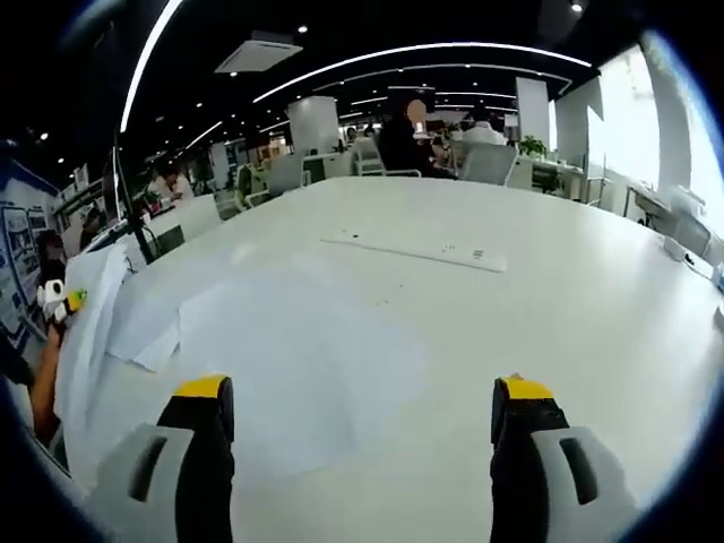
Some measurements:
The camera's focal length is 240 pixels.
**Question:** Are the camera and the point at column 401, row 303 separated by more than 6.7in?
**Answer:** Yes.

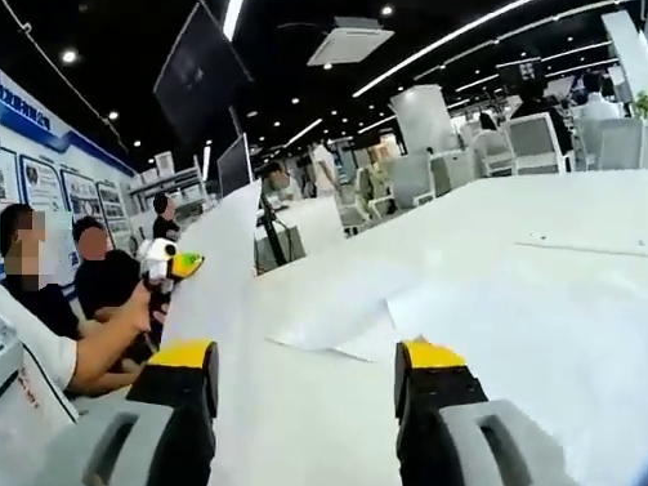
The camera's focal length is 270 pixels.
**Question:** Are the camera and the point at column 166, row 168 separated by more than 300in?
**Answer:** No.

